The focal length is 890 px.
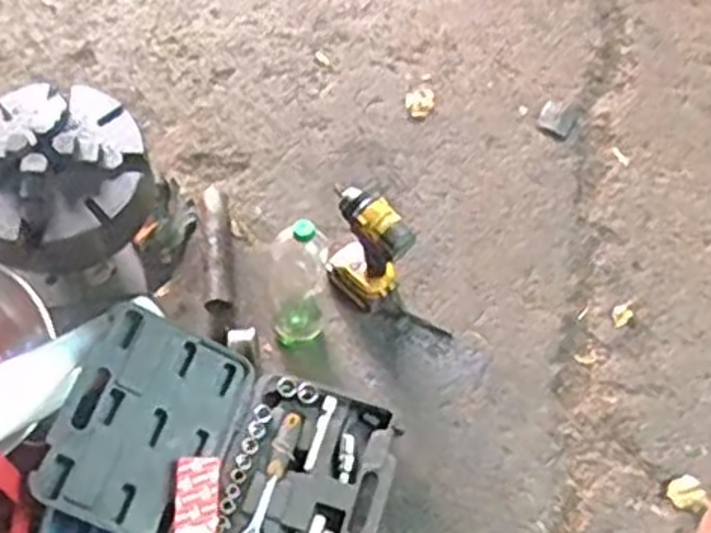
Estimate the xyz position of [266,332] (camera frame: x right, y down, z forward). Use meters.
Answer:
(-0.157, 0.118, 1.568)

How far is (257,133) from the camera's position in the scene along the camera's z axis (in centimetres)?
178.9

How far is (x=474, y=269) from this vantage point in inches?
65.44

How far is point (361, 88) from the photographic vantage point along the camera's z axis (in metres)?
1.881

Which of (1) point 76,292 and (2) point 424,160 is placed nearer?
(1) point 76,292

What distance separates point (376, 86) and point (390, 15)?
21.5 cm

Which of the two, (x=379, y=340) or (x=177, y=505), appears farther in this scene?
(x=379, y=340)

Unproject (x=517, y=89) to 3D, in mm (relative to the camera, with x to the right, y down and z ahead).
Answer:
(346, -377, 1943)

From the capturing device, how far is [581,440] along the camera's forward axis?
1.512 m

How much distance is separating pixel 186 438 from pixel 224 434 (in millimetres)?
62

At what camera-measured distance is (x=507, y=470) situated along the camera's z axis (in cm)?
148.1

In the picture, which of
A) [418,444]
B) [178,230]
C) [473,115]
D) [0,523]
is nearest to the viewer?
[0,523]

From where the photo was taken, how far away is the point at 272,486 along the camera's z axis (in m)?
1.373

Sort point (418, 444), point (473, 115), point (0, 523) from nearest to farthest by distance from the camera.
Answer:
point (0, 523) → point (418, 444) → point (473, 115)

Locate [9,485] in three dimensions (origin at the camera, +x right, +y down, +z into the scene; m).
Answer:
(-0.474, 0.300, 1.206)

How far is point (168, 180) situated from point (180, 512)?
653 mm

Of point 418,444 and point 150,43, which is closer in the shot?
point 418,444

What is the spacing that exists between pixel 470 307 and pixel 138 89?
80.9 cm

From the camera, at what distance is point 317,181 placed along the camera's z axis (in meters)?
1.761

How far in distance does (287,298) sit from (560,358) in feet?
1.662

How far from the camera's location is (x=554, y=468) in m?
1.487

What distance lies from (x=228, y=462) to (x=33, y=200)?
0.501 metres

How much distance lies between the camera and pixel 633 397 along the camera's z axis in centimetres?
155.6
